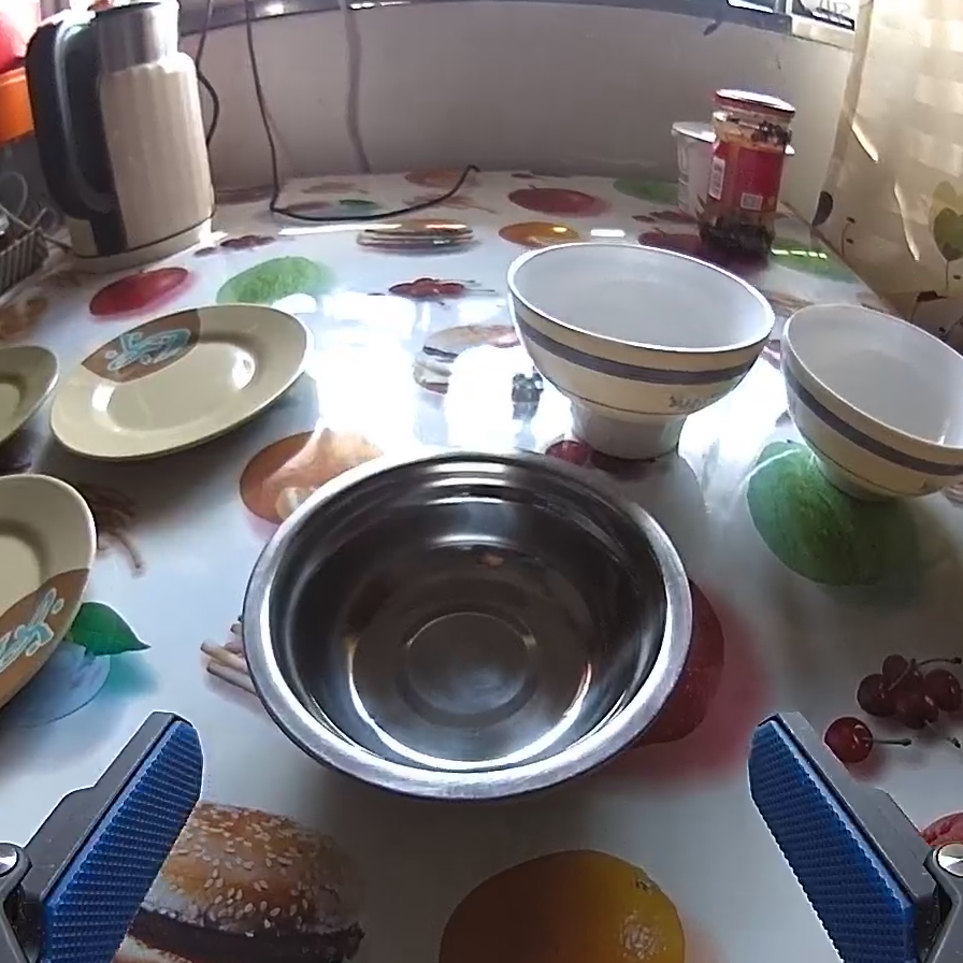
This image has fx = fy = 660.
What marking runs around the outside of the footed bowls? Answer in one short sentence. A dark greyish band runs around each bowl.
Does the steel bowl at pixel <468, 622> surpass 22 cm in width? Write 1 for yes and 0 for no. 0
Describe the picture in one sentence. A gripper with blue pads faces a shiny metal bowl on a table with a food-printed cover, with plates, footed bowls, a jug and a jar around it.
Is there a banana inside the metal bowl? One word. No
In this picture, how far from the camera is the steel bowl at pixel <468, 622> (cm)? 22.5
